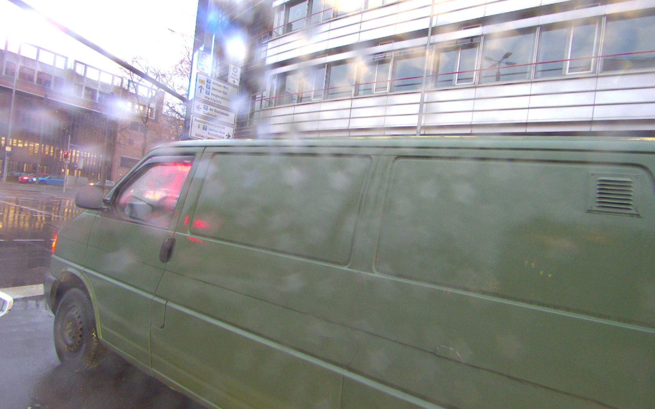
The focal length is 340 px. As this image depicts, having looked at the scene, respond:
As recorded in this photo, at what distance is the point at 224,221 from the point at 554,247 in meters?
1.57

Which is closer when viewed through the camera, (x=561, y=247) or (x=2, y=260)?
(x=561, y=247)

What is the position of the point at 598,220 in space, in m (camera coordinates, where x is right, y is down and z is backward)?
(0.93, 0.02, -1.15)

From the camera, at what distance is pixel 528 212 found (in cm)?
115

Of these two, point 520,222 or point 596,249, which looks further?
point 520,222

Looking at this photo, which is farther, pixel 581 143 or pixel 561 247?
pixel 581 143

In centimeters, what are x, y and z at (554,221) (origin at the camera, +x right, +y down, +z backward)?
(82, 3, -123)

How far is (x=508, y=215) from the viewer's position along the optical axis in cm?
116

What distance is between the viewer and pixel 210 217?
200cm

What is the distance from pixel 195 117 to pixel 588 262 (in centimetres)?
1632

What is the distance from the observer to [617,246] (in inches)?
43.0

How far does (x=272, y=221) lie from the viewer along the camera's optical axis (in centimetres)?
181

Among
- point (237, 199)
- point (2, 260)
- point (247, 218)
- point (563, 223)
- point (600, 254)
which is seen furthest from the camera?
point (2, 260)

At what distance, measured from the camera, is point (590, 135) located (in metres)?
1.23

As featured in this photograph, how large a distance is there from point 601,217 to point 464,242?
1.41ft

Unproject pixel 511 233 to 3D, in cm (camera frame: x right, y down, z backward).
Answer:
(62, 7, -115)

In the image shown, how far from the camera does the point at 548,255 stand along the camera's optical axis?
1084mm

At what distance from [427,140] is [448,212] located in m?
0.35

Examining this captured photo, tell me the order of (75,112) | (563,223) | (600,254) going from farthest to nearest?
1. (75,112)
2. (563,223)
3. (600,254)

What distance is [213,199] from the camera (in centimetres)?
202

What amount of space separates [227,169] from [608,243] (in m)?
1.83

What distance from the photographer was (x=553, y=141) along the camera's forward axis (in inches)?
50.4

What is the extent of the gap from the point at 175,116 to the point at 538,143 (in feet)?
53.4
